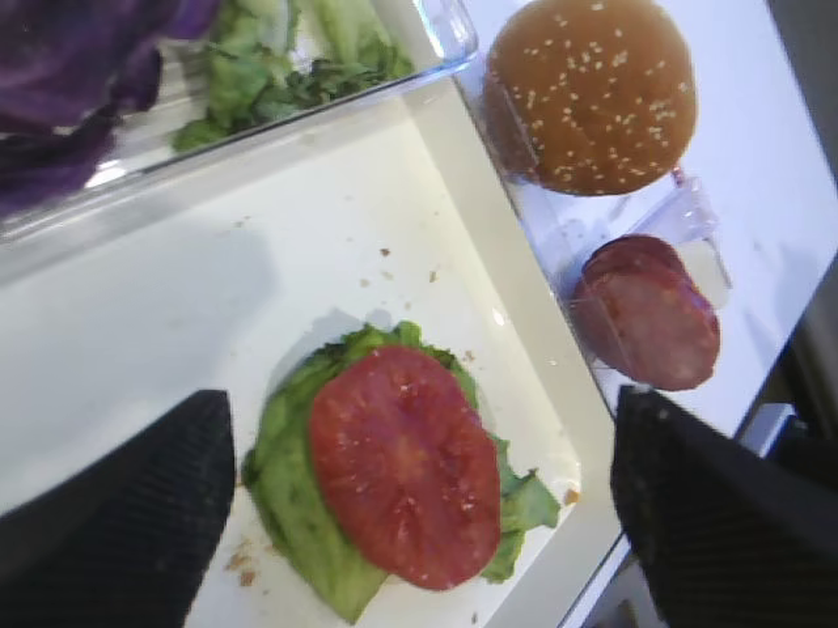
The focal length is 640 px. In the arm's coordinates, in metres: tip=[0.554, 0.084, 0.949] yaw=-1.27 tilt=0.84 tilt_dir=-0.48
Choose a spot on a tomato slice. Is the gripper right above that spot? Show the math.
Tomato slice: at (402, 452)
Going straight down, the gripper lands at: (206, 423)
Error right in the picture ≈ 0.050 m
Error up in the picture ≈ -0.009 m
Picture right, in the arm's axes = (cos(yaw), sin(yaw)) = (cos(-1.27), sin(-1.27)) = (0.296, -0.955)
Picture up, in the arm's axes = (-sin(yaw), cos(yaw)) = (0.955, 0.296)
Move = error right · picture right + error up · picture up = 0.050 · (0.296, -0.955) + (-0.009) · (0.955, 0.296) = (0.006, -0.050) m
Target = tip + move = (0.554, 0.084) + (0.006, -0.050) = (0.560, 0.034) m
Length of the move = √(0.006² + (-0.050)²) = 0.050 m
Lined up (within 0.02 m)? 0.050 ≥ 0.02, so no
